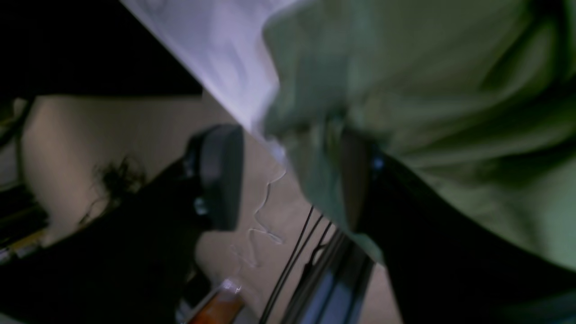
From this vantage point, how far off is the spot at [289, 189], in m? 1.13 meters
Determine the distance from the spot at [295, 240] to the spot at [250, 296]. (Unit: m) 0.57 meters
What is the depth value of the spot at [282, 182], in m? 1.14 meters
Distance between the spot at [252, 204] and the spot at [270, 208] please
(Unit: m) 0.11 meters
Going by depth from the camera, is the spot at [295, 240] the nearer one relative to the spot at [250, 296]? Return a boolean. true
From the spot at [282, 182], how far is the spot at [289, 189], in m? 0.04 meters
Under 2 meters from the camera, the spot at [270, 208]? Return a boolean. true
From where this photo was taken, how far away is the spot at [252, 204], in m? 1.26 meters
